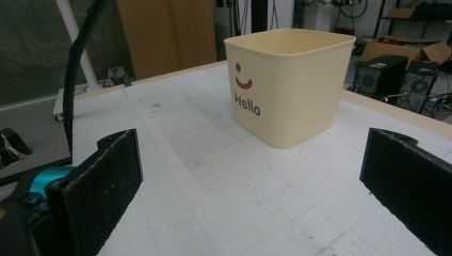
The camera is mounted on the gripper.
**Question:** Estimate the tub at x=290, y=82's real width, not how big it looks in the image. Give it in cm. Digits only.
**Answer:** 17.4

